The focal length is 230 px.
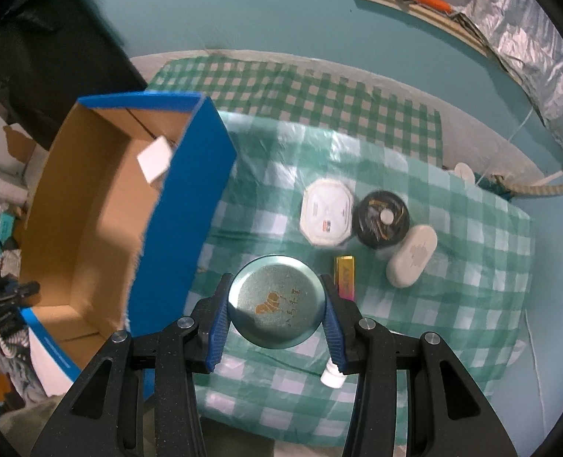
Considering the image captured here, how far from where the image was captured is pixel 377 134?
614 mm

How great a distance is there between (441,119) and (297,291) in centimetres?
90.9

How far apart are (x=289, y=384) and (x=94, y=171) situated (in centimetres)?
39.0

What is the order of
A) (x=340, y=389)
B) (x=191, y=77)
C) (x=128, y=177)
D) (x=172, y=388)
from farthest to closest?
(x=191, y=77) > (x=128, y=177) > (x=340, y=389) > (x=172, y=388)

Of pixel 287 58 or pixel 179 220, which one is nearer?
pixel 179 220

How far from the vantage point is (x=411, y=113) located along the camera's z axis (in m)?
0.602

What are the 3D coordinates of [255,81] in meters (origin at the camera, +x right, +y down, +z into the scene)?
(-0.087, -0.501, 0.657)

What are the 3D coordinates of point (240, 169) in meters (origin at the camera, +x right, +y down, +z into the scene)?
(-0.047, -0.068, 0.253)

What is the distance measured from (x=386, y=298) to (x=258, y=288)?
0.186 m

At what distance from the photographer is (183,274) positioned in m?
0.205

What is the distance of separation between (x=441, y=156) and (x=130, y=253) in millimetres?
816

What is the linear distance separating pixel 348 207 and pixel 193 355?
19.4 centimetres

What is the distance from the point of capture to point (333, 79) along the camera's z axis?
63.0 cm

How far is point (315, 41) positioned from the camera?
53.4 centimetres

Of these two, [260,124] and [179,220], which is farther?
[260,124]

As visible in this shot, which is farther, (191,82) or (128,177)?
(191,82)

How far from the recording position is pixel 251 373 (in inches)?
8.39

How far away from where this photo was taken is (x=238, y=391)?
20.9 cm

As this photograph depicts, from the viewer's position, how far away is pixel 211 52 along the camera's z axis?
667 mm

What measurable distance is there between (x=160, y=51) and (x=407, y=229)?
111.9cm

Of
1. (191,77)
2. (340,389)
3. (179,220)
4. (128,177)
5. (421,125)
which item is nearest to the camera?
(179,220)

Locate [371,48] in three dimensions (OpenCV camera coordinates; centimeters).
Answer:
(27.7, -54.1, 48.7)

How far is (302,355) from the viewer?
8.45 inches
